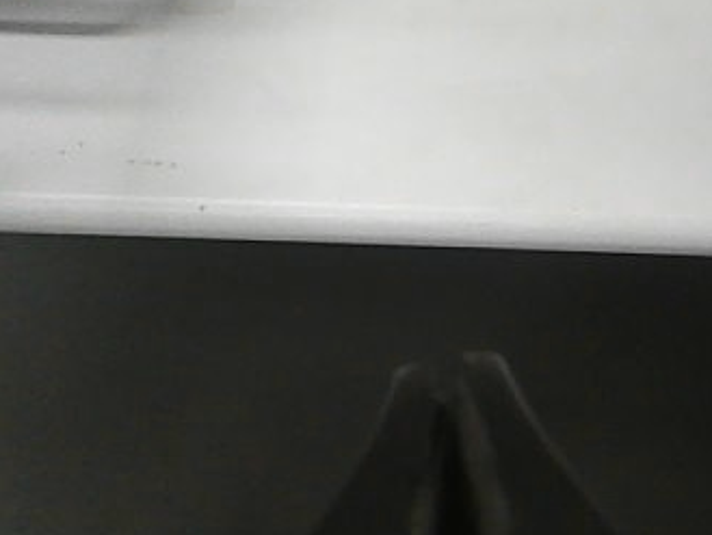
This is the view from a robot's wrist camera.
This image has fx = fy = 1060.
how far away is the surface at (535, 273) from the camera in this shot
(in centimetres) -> Somewhere near 106.0 centimetres.
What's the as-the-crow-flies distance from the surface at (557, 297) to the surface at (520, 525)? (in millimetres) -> It's about 1063 millimetres.
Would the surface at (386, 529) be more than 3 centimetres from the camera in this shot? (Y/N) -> Y
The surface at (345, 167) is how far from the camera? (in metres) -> It's roughly 0.433 metres from the lens.
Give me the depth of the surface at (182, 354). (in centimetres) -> 121.8 centimetres from the camera.
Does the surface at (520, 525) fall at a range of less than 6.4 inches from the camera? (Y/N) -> Y
